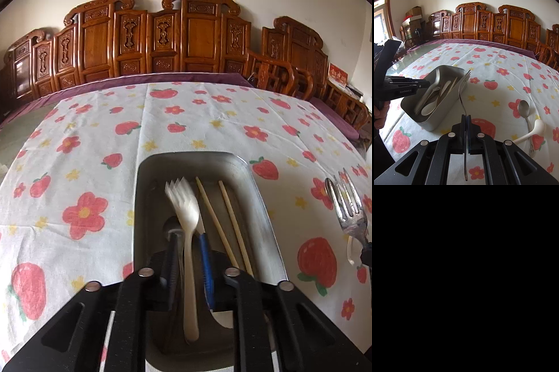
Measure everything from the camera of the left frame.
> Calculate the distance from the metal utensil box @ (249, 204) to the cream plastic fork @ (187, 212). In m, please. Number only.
0.070
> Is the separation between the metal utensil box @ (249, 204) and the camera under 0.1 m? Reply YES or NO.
NO
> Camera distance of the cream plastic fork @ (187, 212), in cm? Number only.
18.2
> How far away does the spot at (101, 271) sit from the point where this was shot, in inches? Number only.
6.2
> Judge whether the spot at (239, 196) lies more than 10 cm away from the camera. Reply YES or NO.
YES
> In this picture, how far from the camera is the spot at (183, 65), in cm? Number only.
96.8
